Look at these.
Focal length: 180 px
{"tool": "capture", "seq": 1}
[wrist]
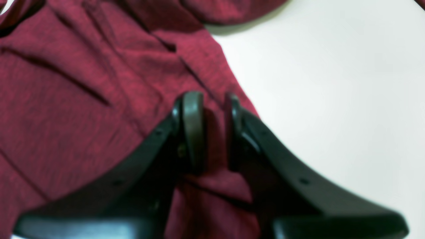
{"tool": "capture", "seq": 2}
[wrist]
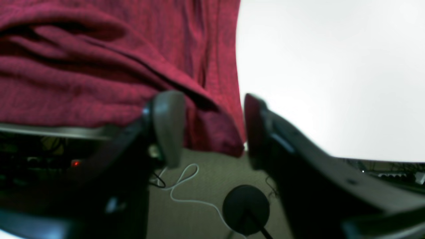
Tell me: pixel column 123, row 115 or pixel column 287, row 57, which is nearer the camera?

Pixel column 123, row 115.

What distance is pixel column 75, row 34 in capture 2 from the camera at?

13.0 centimeters.

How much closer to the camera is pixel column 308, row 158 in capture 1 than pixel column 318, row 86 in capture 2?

3.9 centimeters.

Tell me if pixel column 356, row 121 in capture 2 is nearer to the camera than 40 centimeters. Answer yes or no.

Yes.

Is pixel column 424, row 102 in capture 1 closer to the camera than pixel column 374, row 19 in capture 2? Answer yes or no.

Yes.

